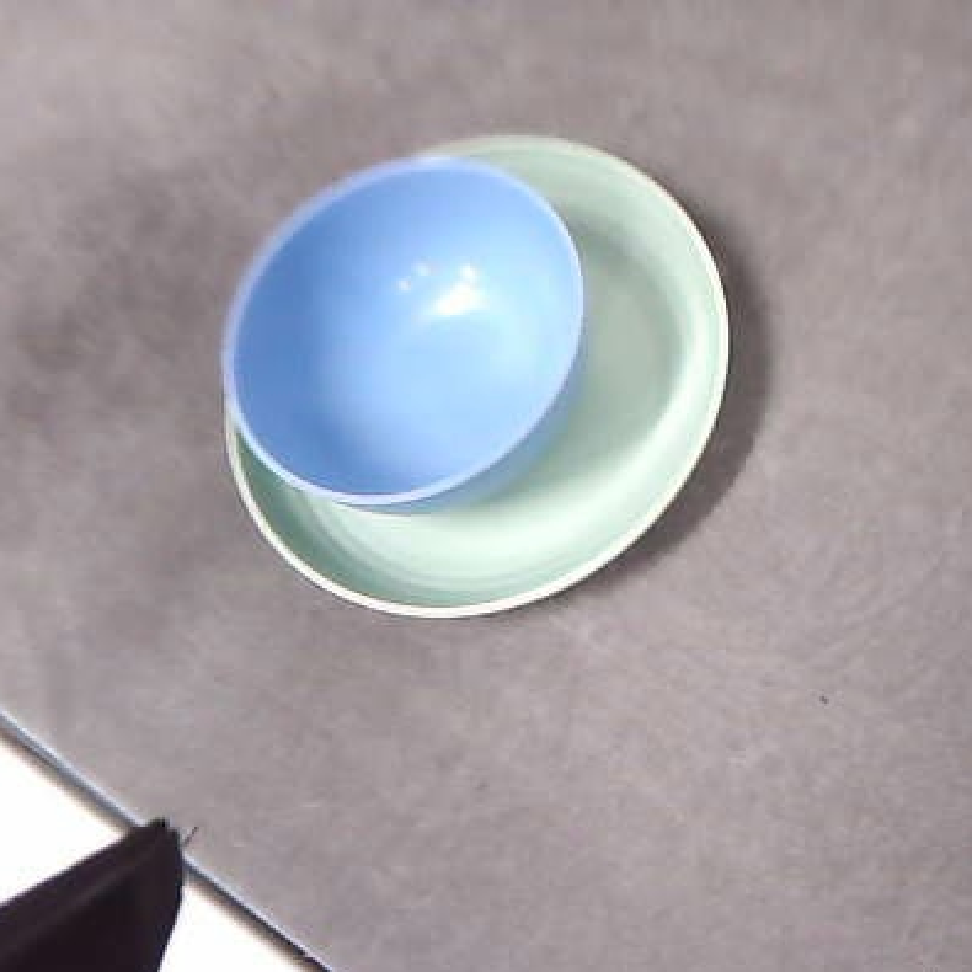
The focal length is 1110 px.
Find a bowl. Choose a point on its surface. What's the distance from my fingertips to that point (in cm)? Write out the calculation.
Where the fingertips would meet: pixel (597, 853), depth: about 12.3 cm
Bowl: pixel (407, 321), depth: about 44.0 cm
Forward = object depth - fingertip depth = 44.0 - 12.3 = 31.7 cm
Right of the fingertips: about -7.3 cm
Down from the fingertips: about -13.5 cm
Distance = sqrt(forward^2 + right^2 + down^2) = sqrt(31.7^2 + (-7.3)^2 + (-13.5)^2) = 35.2 cm
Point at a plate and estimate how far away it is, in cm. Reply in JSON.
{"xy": [505, 552], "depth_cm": 41.0}
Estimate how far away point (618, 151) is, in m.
0.461
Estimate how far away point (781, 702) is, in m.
0.376
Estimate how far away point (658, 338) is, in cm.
42.2
